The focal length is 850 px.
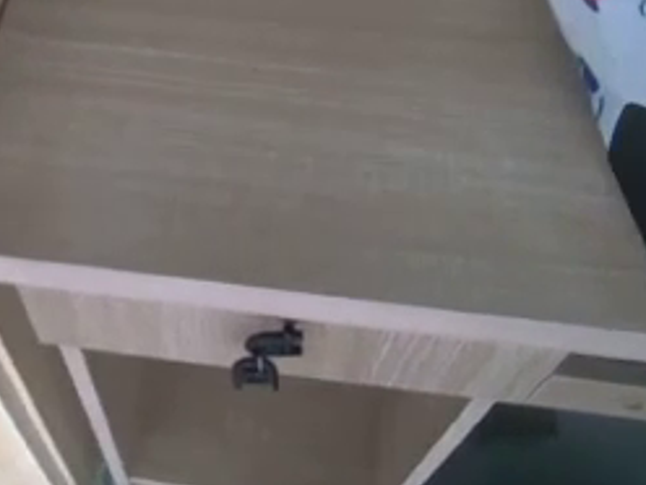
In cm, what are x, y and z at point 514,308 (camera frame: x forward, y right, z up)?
(40.0, 8.3, -2.9)

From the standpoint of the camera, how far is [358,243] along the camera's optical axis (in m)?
0.405

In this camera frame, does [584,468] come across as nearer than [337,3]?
No

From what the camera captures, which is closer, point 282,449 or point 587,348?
point 587,348

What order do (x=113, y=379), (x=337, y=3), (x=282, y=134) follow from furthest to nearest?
(x=113, y=379) > (x=337, y=3) > (x=282, y=134)

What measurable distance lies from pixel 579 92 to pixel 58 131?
0.274 m

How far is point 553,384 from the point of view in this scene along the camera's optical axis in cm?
51.1

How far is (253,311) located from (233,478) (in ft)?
1.888

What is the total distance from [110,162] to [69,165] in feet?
0.067

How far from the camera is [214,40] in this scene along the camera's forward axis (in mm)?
452

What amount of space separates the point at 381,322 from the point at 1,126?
20.9 cm

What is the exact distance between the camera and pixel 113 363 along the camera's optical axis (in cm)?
70.2

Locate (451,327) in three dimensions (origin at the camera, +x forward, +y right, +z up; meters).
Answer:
(0.403, 0.056, -0.038)

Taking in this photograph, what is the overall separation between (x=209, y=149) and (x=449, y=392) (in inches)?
8.54

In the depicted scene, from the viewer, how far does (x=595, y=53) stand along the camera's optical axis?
0.414 m

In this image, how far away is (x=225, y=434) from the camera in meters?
0.946

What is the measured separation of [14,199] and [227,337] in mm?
139

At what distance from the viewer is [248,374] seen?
17.79 inches

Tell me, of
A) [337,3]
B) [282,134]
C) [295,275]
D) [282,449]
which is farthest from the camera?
[282,449]

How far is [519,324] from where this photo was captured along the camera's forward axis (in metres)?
0.401

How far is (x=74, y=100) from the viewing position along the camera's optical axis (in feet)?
1.379

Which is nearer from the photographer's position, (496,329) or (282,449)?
(496,329)

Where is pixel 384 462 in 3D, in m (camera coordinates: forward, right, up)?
(0.902, 0.058, -0.223)
